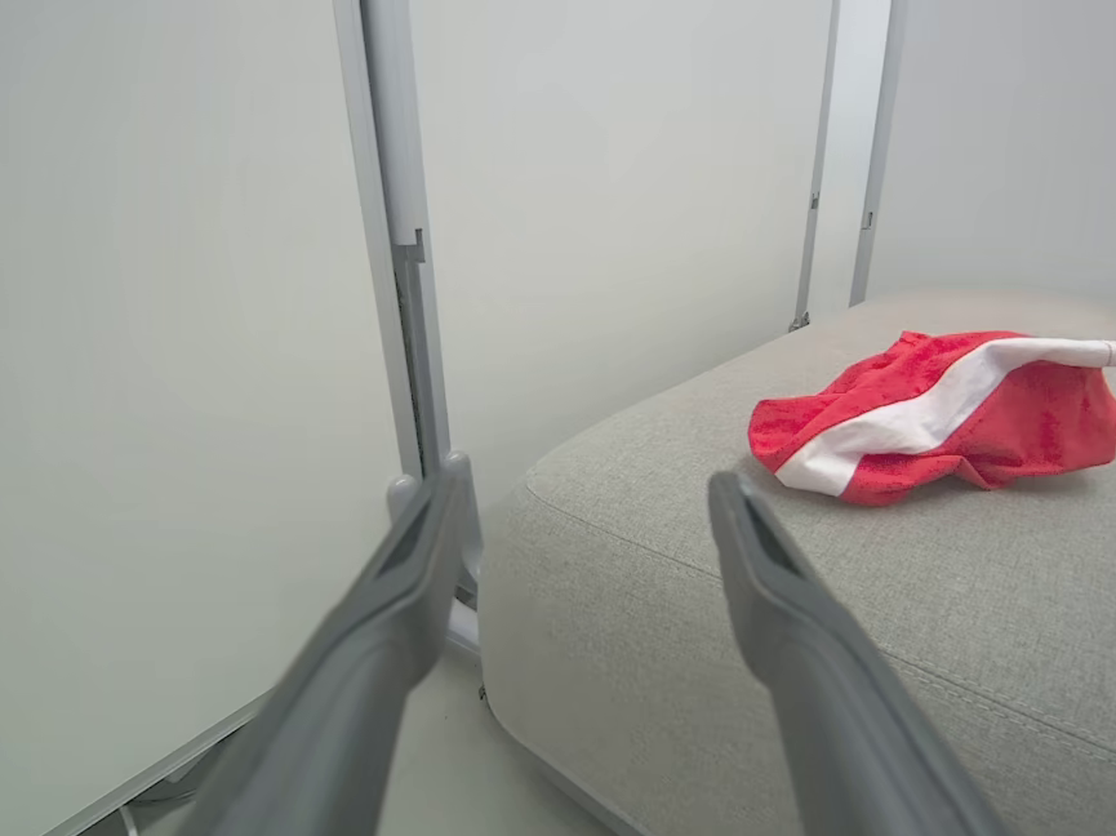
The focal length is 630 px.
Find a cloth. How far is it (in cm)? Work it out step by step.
Position in the image: (985, 408)
Edge pixels: (750, 439), (1108, 387)
Span in the image = √((1108 − 750)² + (439 − 387)²) = 362 px
Real span ≈ 22.2 cm
Distance = focal length × real span ÷ span in the image = 630 × 22.2 ÷ 362 = 38.6 cm
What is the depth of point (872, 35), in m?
1.210
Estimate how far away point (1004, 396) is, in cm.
39.2
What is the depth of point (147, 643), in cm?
52.8
